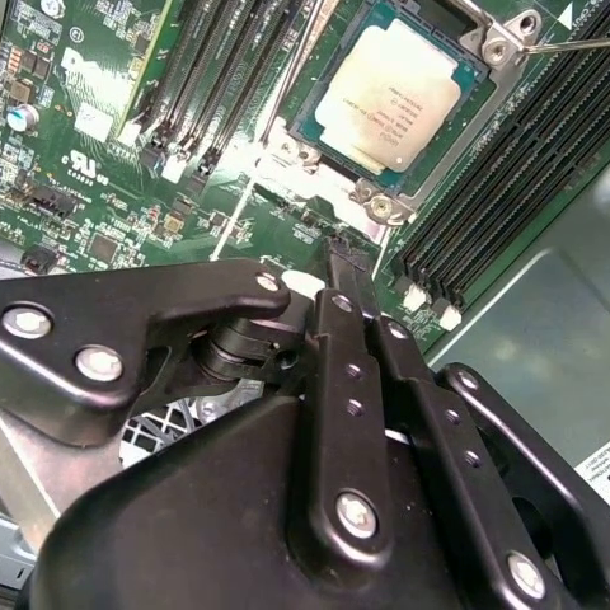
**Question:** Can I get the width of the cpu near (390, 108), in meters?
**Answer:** 0.043 m

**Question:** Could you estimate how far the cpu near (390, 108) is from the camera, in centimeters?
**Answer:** 18.5 cm

